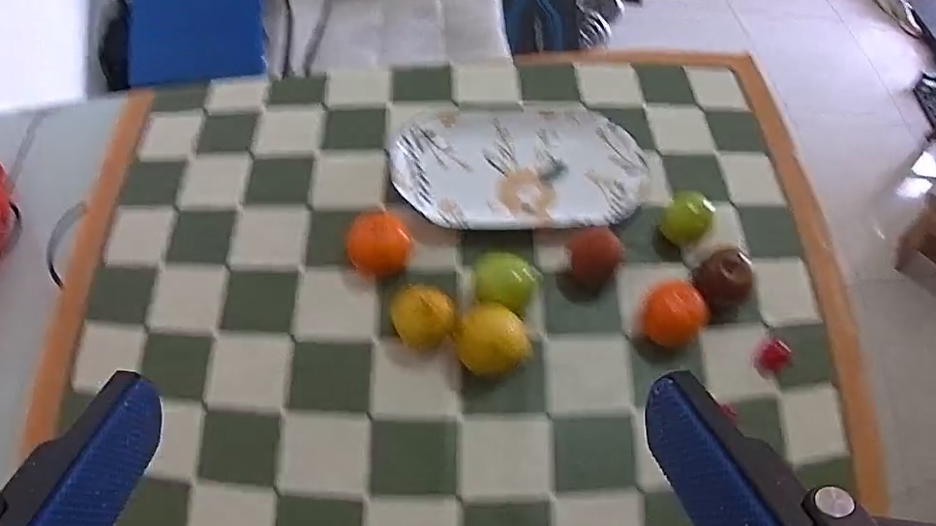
[request] how long the oval patterned plate is?
(A) 46 cm
(B) 124 cm
(C) 28 cm
(D) 75 cm
[reply] C
[request] Distance of the oval patterned plate from the lens?
(A) 188 cm
(B) 108 cm
(C) 36 cm
(D) 62 cm
[reply] D
